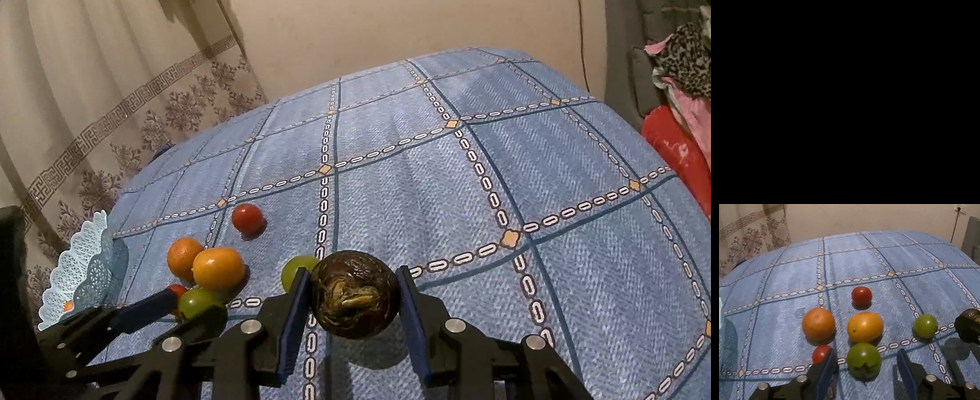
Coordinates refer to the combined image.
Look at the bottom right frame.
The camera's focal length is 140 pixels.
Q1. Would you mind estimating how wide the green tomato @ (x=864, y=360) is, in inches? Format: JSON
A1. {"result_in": 1.3}

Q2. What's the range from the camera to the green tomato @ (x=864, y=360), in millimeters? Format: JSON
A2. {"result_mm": 116}

